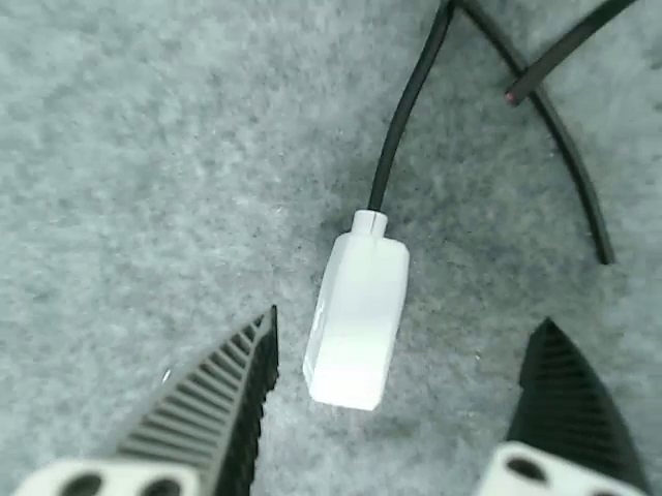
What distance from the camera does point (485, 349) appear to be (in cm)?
14.7

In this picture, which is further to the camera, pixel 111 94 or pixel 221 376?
pixel 111 94

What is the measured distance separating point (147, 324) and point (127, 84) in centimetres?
7.4

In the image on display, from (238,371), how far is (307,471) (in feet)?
0.247

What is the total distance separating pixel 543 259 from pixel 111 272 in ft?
0.439

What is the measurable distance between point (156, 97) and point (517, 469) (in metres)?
0.131

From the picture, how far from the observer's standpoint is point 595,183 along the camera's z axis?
13.7cm

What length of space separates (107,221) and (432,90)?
0.349ft

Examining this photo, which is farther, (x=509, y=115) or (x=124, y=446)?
(x=509, y=115)

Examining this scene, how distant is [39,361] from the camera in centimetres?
15.8

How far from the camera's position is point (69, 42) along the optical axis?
0.141 metres

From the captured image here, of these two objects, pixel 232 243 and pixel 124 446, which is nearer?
pixel 124 446

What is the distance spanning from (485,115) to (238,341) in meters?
0.093

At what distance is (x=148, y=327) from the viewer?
0.150 m

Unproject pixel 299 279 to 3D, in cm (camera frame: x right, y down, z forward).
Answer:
(-0.7, 1.1, 14.5)

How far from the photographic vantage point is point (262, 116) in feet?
0.456

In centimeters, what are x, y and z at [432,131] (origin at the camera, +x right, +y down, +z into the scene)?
(3.3, -3.3, 13.6)

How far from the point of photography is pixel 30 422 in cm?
16.2

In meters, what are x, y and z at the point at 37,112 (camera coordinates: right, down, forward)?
(-0.087, -0.041, 0.146)

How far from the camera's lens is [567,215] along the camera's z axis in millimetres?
139

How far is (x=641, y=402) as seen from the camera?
0.488ft
